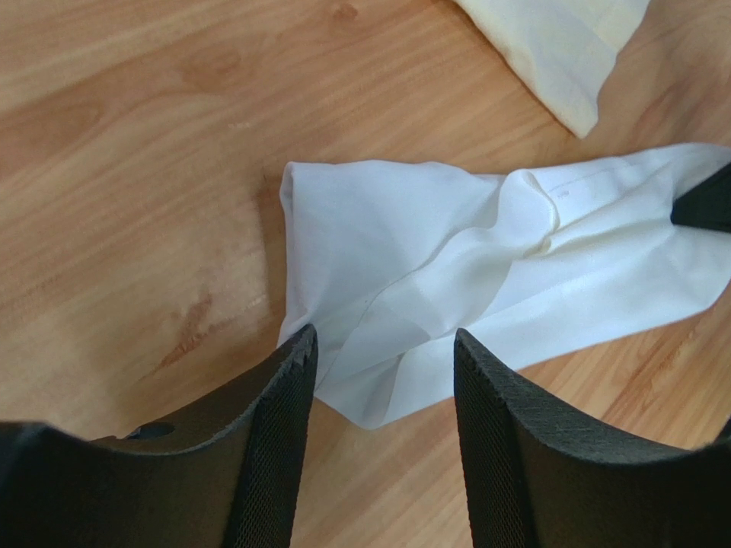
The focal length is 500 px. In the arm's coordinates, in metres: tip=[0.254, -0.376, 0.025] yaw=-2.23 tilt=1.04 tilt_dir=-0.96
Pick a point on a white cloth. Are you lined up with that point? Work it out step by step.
White cloth: at (539, 257)
Going straight down, the gripper lands at: (367, 340)
Gap right in the picture ≈ 0.067 m
Gap up in the picture ≈ 0.031 m
Picture right, in the arm's axes = (cos(yaw), sin(yaw)) = (cos(-2.23), sin(-2.23)) = (-0.612, -0.790)
Picture up, in the arm's axes = (-sin(yaw), cos(yaw)) = (0.790, -0.612)
Move = gap right · picture right + gap up · picture up = 0.067 · (-0.612, -0.790) + 0.031 · (0.790, -0.612) = (-0.017, -0.072) m
New position = tip + move = (0.254, -0.376) + (-0.017, -0.072) = (0.237, -0.448) m
Length of the move = √((-0.017)² + (-0.072)²) = 0.074 m
Lined up (within 0.02 m)? 0.074 ≥ 0.02, so no
